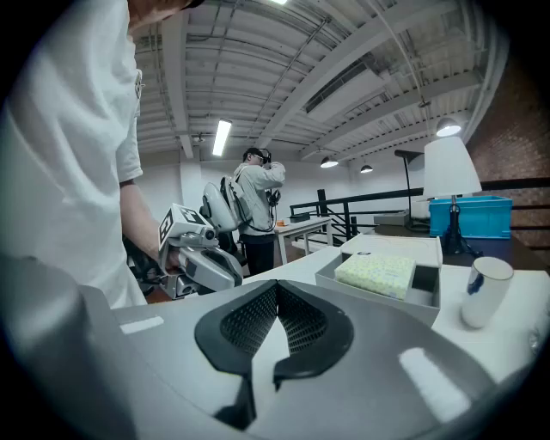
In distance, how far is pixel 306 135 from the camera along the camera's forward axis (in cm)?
325.9

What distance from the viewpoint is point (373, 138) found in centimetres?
323.8

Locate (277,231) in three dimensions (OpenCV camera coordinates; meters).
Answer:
(0.000, 0.136, 1.268)

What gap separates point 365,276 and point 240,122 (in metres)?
3.258

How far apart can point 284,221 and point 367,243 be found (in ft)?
3.723

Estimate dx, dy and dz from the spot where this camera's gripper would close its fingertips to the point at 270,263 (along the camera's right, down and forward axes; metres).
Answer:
(-0.055, 0.360, 1.026)

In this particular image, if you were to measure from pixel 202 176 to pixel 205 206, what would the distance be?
307.8 centimetres

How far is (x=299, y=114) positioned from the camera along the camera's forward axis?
2.319m

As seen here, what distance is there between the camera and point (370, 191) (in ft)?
14.422

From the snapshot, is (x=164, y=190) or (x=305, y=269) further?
(x=164, y=190)

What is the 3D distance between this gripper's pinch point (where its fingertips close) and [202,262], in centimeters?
10.5

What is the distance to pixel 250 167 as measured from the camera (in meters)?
0.932

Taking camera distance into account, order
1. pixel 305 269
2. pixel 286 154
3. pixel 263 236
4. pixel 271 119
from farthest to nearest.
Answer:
pixel 286 154, pixel 271 119, pixel 263 236, pixel 305 269

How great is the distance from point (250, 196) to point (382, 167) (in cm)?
528.8

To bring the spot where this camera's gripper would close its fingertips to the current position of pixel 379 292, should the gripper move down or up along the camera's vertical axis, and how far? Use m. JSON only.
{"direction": "down", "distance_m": 0.070}

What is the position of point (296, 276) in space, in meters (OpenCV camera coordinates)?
(0.059, 0.184, 0.383)

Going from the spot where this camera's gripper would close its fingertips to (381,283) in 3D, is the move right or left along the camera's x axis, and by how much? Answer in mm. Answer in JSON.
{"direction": "right", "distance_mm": 174}

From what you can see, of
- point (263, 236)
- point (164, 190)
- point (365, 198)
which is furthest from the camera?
point (164, 190)

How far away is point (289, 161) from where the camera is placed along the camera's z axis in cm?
404.5

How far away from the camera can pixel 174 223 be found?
17.6 centimetres

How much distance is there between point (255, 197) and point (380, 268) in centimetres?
89.1

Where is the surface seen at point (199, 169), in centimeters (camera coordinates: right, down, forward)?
(-208.3, -129.6, 306.9)

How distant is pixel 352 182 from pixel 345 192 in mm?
698

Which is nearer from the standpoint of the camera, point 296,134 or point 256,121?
point 256,121

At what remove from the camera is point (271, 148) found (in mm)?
3763

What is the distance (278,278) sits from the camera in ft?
1.279

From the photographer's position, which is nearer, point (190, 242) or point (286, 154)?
point (190, 242)
